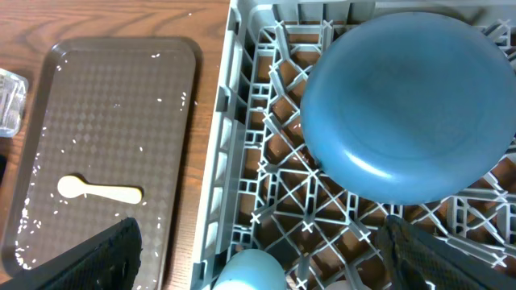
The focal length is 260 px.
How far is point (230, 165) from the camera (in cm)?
32.0
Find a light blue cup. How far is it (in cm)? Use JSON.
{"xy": [253, 272], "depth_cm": 24.8}
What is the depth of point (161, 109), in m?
0.411
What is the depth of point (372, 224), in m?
0.315
